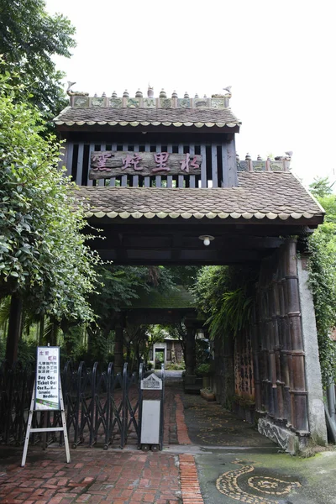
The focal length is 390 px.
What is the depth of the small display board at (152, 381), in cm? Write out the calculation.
Edge pixels: (140, 381), (162, 381)
Actual size ≈ 35.3 cm
Apparent size = 162 - 140 = 22 px
Depth = focal length * actual size / apparent size = 390 * 35.3 / 22 = 625.8 cm
